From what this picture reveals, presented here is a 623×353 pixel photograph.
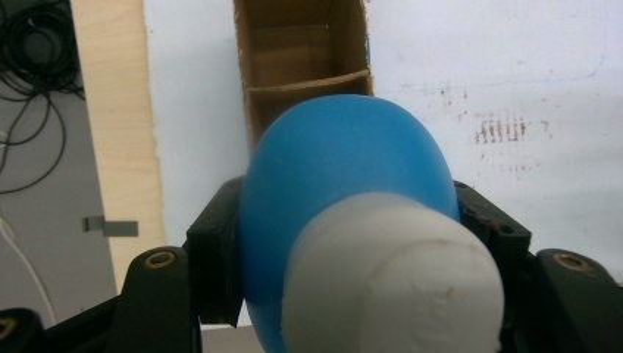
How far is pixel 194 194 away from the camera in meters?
0.41

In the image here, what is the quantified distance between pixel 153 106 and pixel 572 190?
22.86 inches

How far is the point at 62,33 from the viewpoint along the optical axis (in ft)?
3.21

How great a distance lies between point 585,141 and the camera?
44.2 centimetres

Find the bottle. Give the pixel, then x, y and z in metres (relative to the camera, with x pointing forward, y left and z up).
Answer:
[346, 183], at (0.072, -0.008, -0.001)

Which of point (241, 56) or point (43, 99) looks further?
point (43, 99)

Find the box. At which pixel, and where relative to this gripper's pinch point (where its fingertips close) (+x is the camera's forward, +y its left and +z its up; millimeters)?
(301, 66), offset (282, 22, 144)

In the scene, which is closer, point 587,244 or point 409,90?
point 409,90

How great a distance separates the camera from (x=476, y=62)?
0.42 m

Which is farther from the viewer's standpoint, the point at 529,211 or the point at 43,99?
the point at 43,99

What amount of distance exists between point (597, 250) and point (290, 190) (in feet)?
1.93

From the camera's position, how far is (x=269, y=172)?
0.264 ft

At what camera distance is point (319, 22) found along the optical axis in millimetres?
387

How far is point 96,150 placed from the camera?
406 mm

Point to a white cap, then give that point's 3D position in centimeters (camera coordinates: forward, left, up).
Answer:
[390,280], at (5.0, -1.2, -1.6)

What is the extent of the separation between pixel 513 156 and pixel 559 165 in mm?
71

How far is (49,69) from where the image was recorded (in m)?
0.99

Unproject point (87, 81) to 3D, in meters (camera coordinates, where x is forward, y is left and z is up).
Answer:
(0.395, 0.280, 0.119)

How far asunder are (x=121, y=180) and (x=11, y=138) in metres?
0.94

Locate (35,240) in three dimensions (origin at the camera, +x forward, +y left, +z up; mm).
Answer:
(1053, 917, -211)
